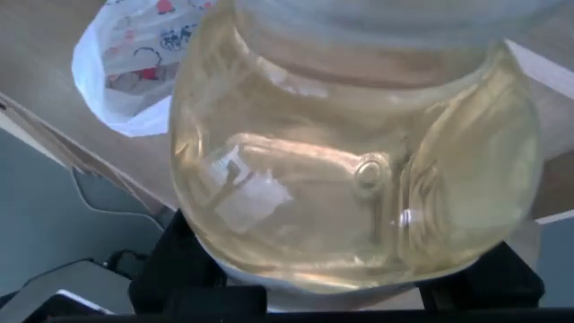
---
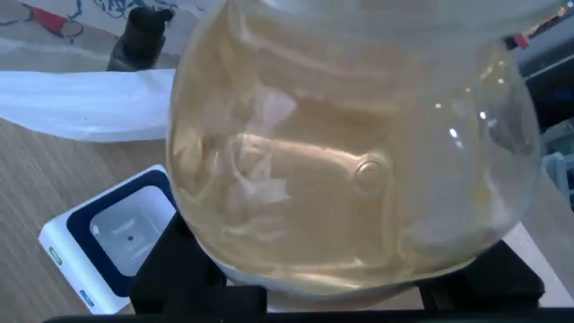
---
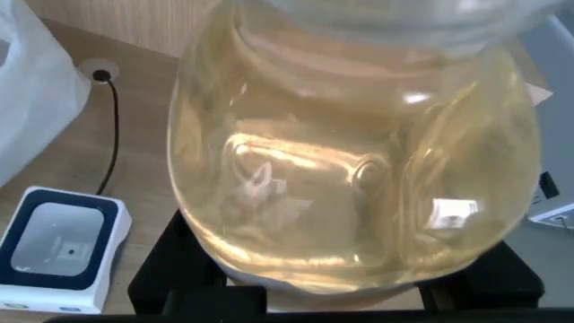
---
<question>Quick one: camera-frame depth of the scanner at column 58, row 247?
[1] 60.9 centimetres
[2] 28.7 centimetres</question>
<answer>2</answer>
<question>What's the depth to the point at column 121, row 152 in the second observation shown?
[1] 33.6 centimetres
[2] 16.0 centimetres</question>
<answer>1</answer>
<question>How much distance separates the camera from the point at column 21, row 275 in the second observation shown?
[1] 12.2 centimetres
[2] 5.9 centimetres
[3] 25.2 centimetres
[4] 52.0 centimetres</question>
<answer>3</answer>
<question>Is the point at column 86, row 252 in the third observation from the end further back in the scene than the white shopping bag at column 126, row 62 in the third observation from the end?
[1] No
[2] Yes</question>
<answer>2</answer>
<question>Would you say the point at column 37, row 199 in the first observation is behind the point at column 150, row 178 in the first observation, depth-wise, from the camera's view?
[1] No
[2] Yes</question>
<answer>2</answer>
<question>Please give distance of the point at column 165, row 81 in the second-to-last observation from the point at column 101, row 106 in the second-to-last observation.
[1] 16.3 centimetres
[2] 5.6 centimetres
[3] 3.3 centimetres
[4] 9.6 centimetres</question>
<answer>2</answer>
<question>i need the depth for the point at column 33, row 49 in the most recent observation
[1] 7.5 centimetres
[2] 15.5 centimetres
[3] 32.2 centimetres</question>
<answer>3</answer>
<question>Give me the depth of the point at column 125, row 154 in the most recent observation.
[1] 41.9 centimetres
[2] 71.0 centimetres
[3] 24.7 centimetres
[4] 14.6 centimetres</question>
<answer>1</answer>
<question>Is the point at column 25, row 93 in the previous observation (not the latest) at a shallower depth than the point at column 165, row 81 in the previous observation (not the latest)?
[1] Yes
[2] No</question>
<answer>1</answer>
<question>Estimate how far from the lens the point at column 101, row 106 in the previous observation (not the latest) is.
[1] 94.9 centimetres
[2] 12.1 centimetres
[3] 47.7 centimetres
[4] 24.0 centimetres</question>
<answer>4</answer>
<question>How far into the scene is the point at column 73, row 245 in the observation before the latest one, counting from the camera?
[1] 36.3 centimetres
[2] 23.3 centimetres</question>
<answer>2</answer>
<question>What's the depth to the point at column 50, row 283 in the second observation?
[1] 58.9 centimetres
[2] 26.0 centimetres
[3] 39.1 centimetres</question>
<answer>2</answer>
